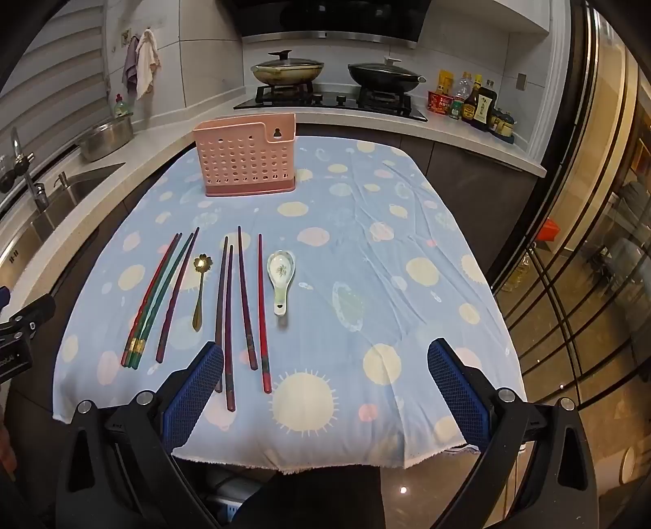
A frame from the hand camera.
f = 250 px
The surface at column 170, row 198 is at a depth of 17.7 in.
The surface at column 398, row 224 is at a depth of 16.6 in.
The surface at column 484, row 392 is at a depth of 2.7 in.
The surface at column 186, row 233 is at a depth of 14.9 in.
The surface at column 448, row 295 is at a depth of 12.9 in.
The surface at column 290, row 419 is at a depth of 8.4 in.
